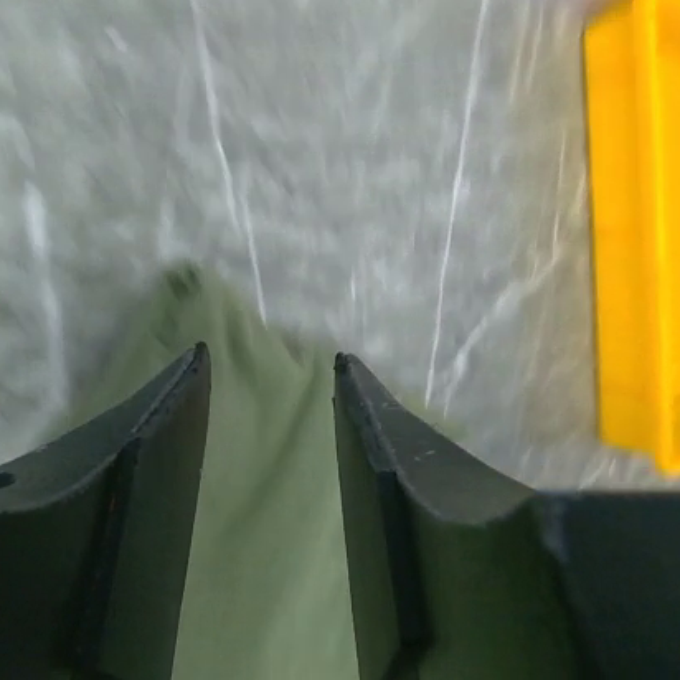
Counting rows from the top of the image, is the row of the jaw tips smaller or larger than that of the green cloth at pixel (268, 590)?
smaller
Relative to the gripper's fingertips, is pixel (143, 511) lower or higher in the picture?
lower
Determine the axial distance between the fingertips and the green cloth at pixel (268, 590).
1.5 cm
